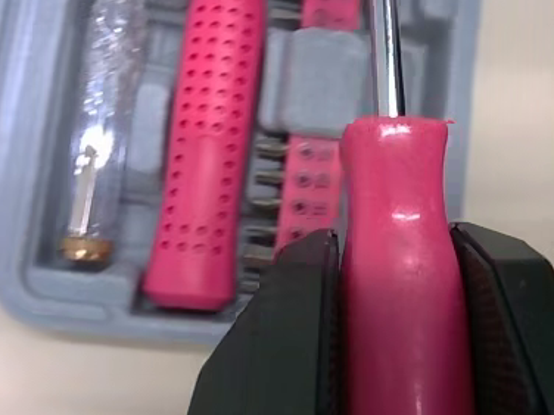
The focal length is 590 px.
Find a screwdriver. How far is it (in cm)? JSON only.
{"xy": [192, 268], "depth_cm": 15.2}
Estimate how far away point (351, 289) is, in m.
0.084
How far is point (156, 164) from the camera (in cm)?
16.0
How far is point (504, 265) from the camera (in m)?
0.076
